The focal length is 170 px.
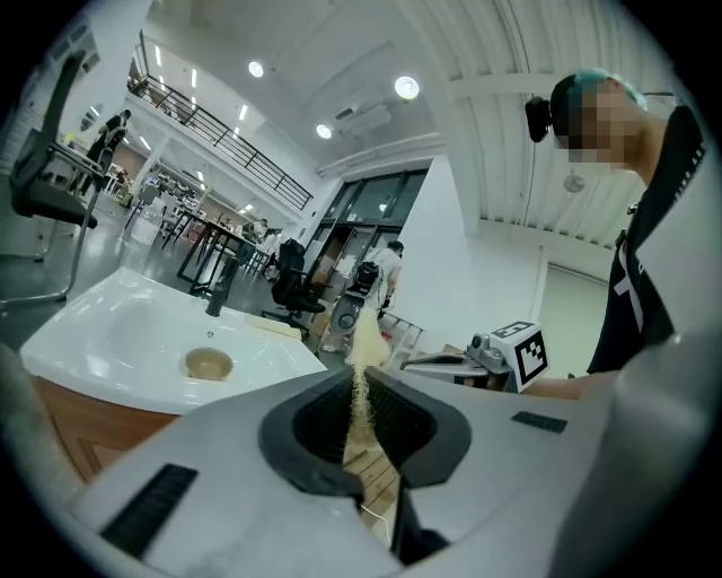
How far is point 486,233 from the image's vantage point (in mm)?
2159

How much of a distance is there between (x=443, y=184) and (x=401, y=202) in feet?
3.972

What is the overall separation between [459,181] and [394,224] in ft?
6.623

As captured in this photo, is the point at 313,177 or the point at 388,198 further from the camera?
the point at 313,177

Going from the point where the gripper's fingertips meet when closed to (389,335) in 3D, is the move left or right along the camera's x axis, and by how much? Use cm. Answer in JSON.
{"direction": "right", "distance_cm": 35.0}

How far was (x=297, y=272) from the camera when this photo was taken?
1.710 metres

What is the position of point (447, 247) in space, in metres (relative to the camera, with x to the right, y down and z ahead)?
(1.409, -0.598, 2.488)

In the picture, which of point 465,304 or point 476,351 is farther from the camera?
point 465,304

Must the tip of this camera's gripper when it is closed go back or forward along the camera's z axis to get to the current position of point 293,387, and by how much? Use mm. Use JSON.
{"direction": "back", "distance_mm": 35}

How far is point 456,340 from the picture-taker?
78.68 inches

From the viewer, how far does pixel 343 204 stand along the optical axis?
17.218ft

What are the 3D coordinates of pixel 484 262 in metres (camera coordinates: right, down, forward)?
(1.789, -0.327, 2.084)

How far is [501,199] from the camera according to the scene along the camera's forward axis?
5.449 ft

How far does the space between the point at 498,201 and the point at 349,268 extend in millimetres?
3206

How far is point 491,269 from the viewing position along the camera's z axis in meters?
2.004

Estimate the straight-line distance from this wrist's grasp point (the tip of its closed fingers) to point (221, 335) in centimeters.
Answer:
49.6

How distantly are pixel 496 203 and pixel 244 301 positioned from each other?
12.168 feet

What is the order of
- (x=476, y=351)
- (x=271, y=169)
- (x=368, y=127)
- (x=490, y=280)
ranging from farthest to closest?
(x=271, y=169) > (x=368, y=127) > (x=490, y=280) > (x=476, y=351)

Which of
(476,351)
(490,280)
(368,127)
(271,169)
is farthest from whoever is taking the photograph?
(271,169)

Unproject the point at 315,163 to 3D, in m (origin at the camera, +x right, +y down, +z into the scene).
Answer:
(-1.659, -4.729, 5.647)

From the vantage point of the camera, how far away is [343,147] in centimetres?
491.5

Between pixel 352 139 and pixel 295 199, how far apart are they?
2.921 meters

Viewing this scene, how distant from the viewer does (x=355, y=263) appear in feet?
13.114

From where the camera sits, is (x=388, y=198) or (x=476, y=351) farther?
(x=388, y=198)

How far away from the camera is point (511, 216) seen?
1.791m

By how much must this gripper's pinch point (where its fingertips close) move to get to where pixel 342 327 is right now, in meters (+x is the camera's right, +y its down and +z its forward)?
(-0.163, 0.360, 1.509)

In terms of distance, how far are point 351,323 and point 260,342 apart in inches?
46.82
